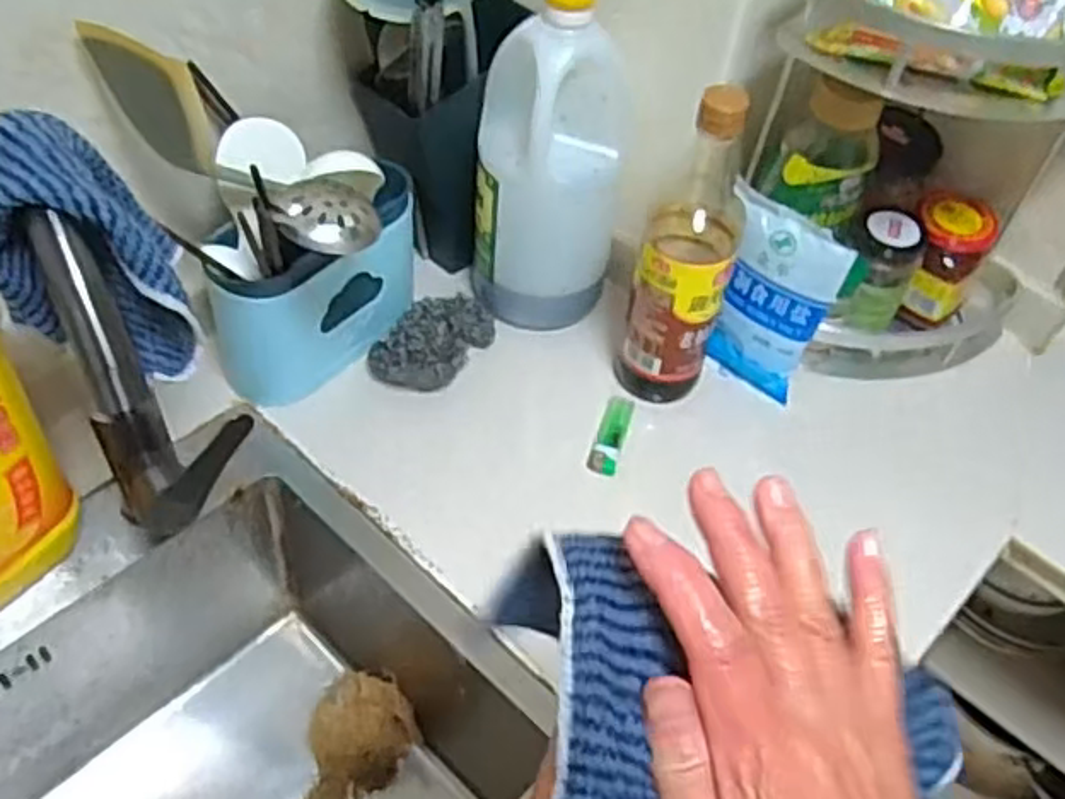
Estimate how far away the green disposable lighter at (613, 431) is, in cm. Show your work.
Edge pixels: (622, 396), (599, 474)
Physical span ≈ 6.6 cm
Apparent span = √((622 - 599)² + (474 - 396)²) = 81 px
Focal length ≈ 980 px
Depth = focal length · physical span / apparent span = 980 · 6.6 / 81 = 79.9 cm
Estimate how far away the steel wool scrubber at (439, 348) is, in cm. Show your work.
Edge pixels: (387, 384), (476, 299)
Physical span ≈ 10.5 cm
Apparent span = √((476 - 387)² + (384 - 299)²) = 123 px
Depth = focal length · physical span / apparent span = 980 · 10.5 / 123 = 83.7 cm
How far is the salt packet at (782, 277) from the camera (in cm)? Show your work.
Edge pixels: (799, 215), (724, 368)
Physical span ≈ 14.1 cm
Apparent span = √((799 - 724)² + (368 - 215)²) = 170 px
Depth = focal length · physical span / apparent span = 980 · 14.1 / 170 = 81.3 cm
